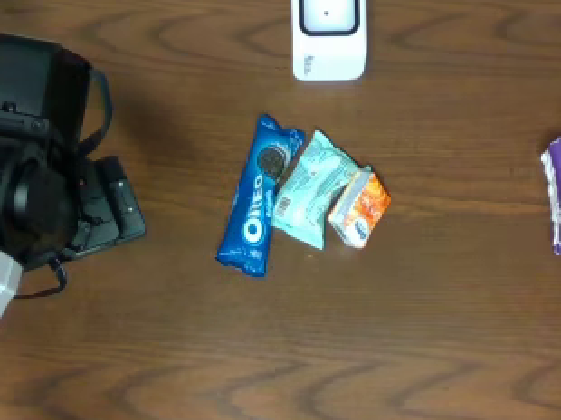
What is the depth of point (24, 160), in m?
0.432
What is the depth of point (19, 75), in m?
0.480
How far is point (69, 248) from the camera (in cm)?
58.0
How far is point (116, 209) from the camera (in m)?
0.601
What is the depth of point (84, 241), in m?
0.593
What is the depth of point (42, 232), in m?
0.460
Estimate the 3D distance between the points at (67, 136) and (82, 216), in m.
0.070
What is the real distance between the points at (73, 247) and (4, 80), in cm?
14.0
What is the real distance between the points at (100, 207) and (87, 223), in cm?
2.7
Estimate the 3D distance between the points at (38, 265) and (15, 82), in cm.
16.3
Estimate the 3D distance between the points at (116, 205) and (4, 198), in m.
0.187
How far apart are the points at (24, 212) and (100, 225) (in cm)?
17.1
